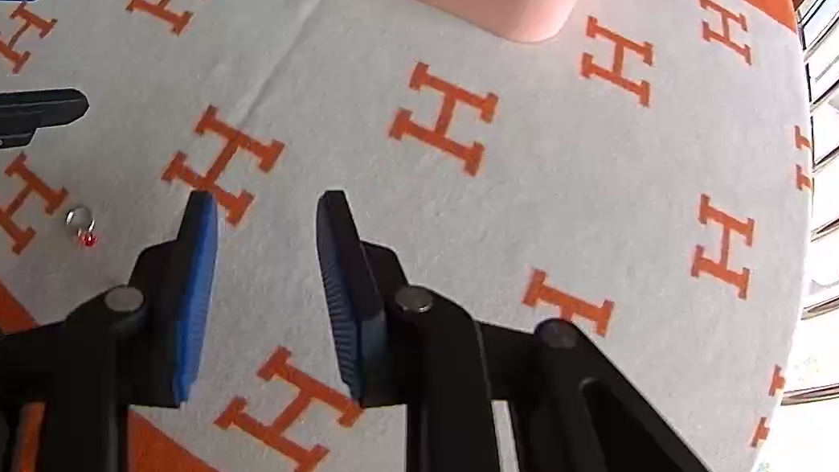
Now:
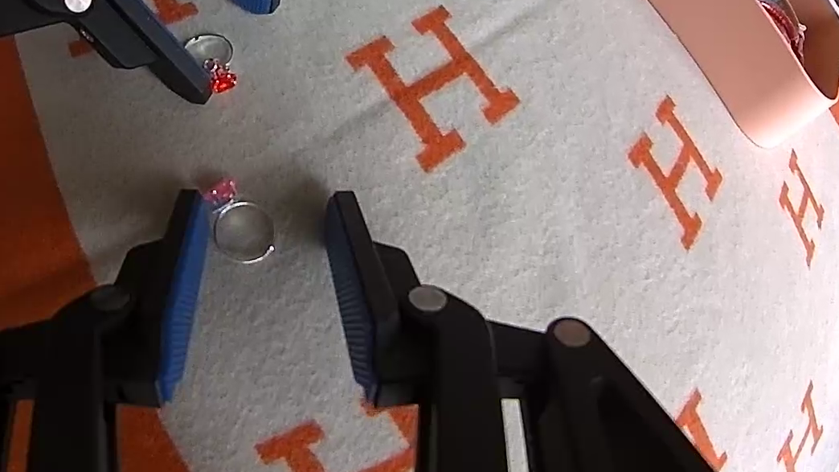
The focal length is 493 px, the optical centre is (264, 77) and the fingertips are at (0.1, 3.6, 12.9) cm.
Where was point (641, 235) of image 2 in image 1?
[420, 186]
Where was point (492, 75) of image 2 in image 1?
[258, 138]
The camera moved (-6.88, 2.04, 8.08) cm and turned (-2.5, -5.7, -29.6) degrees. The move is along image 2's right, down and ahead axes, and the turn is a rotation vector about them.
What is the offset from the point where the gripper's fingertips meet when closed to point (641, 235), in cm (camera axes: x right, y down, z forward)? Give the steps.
Same point in image 1: (420, 186)
Lens distortion: too large to triangulate
Depth by eye ~ 12.3 cm
Right of the camera ~ 12.6 cm
Down from the camera ~ 5.3 cm
From the fingertips = (right, down, depth) - fingertips = (12.6, 5.3, 12.3) - (0.1, 3.6, 12.9) = (12.5, 1.7, -0.6) cm
If I closed now, would that point be between the fingertips? no
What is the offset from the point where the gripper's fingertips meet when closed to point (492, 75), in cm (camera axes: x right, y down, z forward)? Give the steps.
Same point in image 1: (258, 138)
Lens distortion: too large to triangulate
Depth by eye ~ 15.4 cm
Right of the camera ~ 7.7 cm
Down from the camera ~ 0.0 cm
From the fingertips = (right, down, depth) - fingertips = (7.7, 0.0, 15.4) - (0.1, 3.6, 12.9) = (7.6, -3.6, 2.5) cm
If I closed now, would that point be between the fingertips? no
